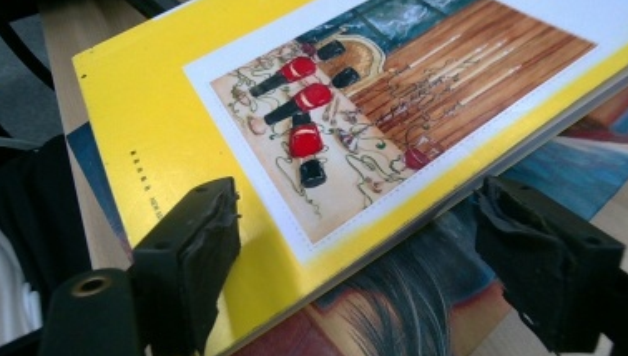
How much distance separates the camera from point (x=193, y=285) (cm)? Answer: 7
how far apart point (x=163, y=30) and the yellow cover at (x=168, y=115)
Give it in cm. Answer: 5
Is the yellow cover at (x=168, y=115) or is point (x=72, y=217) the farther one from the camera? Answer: point (x=72, y=217)
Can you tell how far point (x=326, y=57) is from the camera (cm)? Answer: 14
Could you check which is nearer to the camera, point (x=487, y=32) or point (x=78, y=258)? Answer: point (x=487, y=32)
